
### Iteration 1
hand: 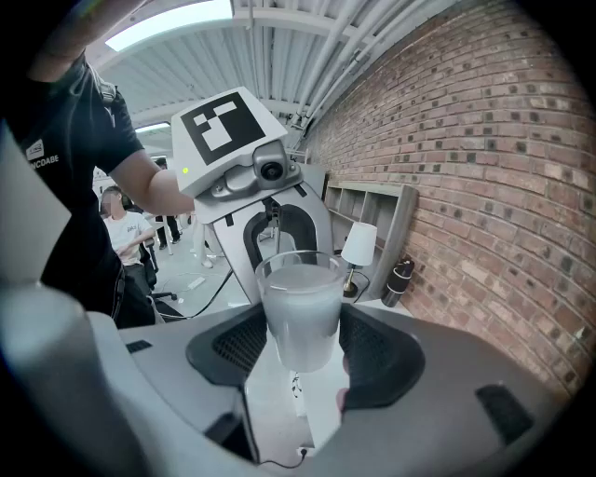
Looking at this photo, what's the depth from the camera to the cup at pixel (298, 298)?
66 mm


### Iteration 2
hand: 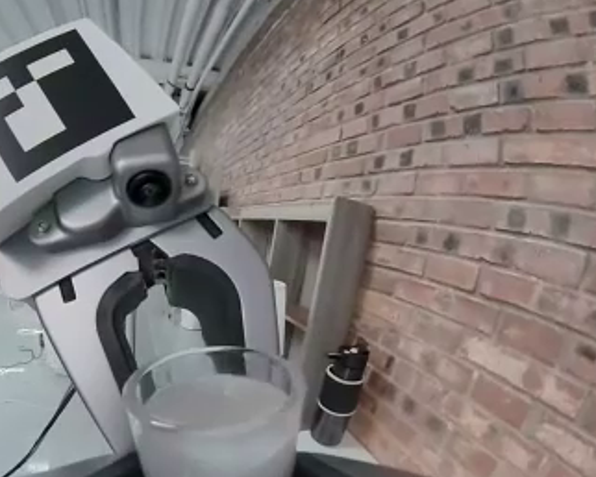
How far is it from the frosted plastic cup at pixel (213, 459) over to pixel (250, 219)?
1051 mm

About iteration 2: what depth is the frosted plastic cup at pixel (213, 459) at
51 mm

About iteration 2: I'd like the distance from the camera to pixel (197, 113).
3258 mm

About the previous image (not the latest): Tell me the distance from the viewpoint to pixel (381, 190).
681 mm

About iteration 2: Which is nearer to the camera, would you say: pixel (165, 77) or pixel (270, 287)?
pixel (270, 287)

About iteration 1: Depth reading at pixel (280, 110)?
2356 mm

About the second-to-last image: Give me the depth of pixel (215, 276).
1594 mm

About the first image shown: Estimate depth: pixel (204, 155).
82 mm

